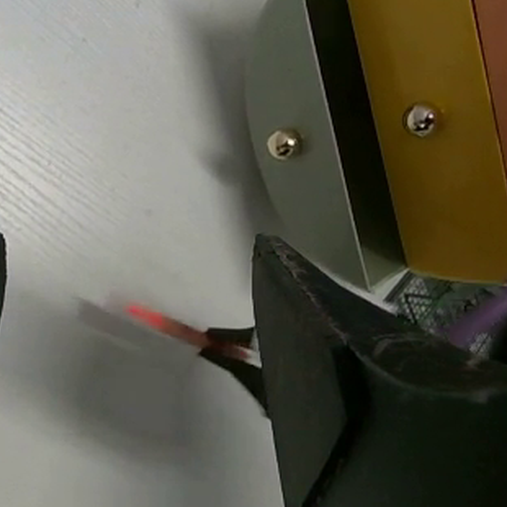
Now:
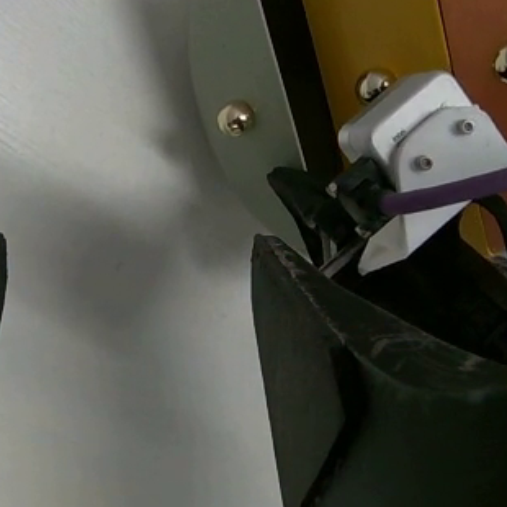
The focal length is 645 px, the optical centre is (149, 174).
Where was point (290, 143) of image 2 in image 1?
[333, 167]
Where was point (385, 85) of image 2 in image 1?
[429, 117]
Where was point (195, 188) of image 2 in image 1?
[249, 210]
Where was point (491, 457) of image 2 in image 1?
on the gripper
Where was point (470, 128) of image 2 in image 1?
moved
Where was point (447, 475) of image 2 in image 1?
on the gripper
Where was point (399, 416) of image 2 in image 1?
on the gripper
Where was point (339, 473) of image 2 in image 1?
on the gripper
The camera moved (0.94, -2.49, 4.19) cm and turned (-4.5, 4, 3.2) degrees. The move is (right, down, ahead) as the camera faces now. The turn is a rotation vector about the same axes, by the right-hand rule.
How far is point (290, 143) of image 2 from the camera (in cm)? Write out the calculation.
Match in image 1: (333, 167)
Lens distortion: small
With the camera's turn undone = (333, 167) rotated by (4.5, -4, -3.2) degrees = (284, 108)
Disparity in y = 108 - 143 = -35 px
Pixels from centre = 108 - 174 = -66 px
Depth = (focal length · move down - pixels from centre · move ahead) / disparity = (645 · (-2.49) - (-66) · 4.19) / (-35) = (-1606.05 - (-276.54)) / (-35) = -1329.51 / (-35) = 38.0 cm
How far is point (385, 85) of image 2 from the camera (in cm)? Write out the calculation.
Match in image 1: (429, 117)
Lens distortion: small
With the camera's turn undone = (429, 117) rotated by (4.5, -4, -3.2) degrees = (375, 54)
Disparity in y = 54 - 85 = -31 px
Pixels from centre = 54 - 174 = -120 px
Depth = (focal length · move down - pixels from centre · move ahead) / disparity = (645 · (-2.49) - (-120) · 4.19) / (-31) = (-1606.05 - (-502.8)) / (-31) = -1103.25 / (-31) = 35.6 cm
